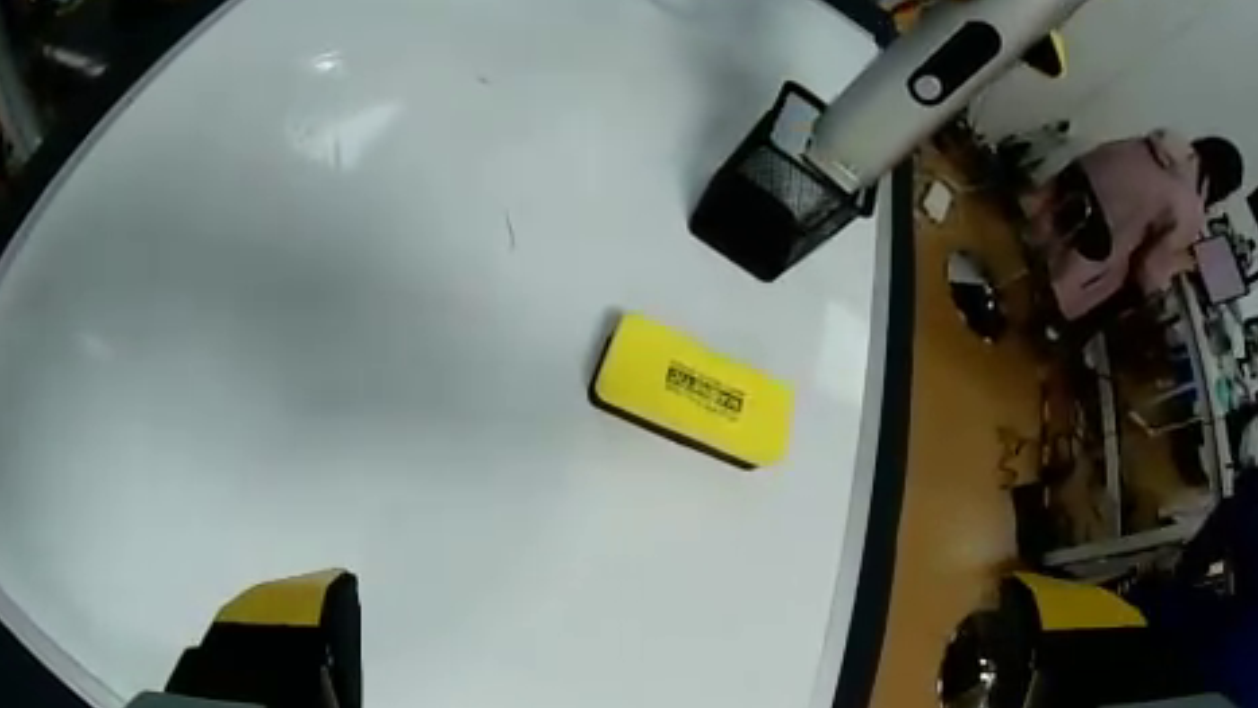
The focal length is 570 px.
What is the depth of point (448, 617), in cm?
22.4
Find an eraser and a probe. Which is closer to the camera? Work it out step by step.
Eraser: pixel (693, 391), depth: about 29.8 cm
Probe: pixel (963, 57), depth: about 22.4 cm
Compare the depths: 22.4 < 29.8
Closer: probe
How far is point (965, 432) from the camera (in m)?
1.61
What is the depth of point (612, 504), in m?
0.28
